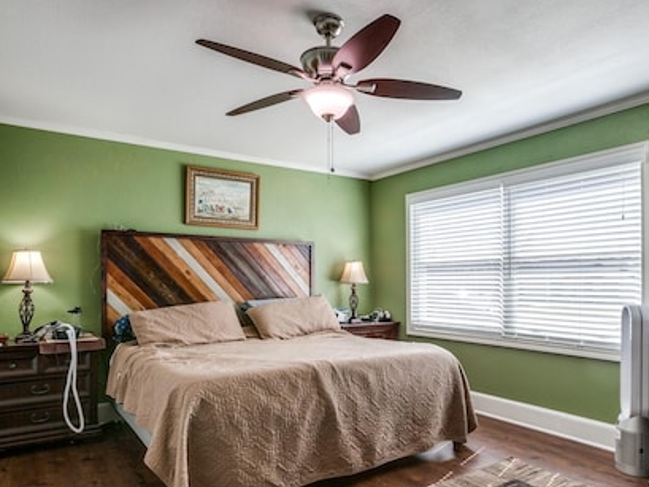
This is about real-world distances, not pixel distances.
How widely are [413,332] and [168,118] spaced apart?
3050 mm

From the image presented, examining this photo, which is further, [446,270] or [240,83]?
[446,270]

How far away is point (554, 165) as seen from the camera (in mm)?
3732

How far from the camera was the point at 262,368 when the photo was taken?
2592 millimetres

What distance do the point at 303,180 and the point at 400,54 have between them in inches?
104

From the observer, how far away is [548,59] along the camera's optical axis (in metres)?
2.76

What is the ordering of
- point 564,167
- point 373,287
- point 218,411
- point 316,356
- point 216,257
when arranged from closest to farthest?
1. point 218,411
2. point 316,356
3. point 564,167
4. point 216,257
5. point 373,287

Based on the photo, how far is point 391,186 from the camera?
544 centimetres

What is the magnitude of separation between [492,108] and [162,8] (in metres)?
2.28

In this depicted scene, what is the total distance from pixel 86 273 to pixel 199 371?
6.71 ft

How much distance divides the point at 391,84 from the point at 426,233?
8.97 feet

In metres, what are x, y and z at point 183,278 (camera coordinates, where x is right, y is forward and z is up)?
(-1.25, 4.45, -0.32)

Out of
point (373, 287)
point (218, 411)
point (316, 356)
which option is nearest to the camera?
point (218, 411)

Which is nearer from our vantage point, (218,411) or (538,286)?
(218,411)

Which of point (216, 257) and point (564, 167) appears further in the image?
point (216, 257)

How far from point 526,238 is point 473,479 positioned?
2034 millimetres

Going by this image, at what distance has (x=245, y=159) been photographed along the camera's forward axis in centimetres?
492

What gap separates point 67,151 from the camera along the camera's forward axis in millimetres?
4115

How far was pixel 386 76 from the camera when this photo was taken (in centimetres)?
304

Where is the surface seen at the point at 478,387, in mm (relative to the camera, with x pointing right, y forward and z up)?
(1381, 4229, -1294)

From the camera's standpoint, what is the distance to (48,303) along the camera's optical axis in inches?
155

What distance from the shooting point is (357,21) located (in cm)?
240

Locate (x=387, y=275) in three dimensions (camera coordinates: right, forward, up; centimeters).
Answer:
(72, 542, -36)
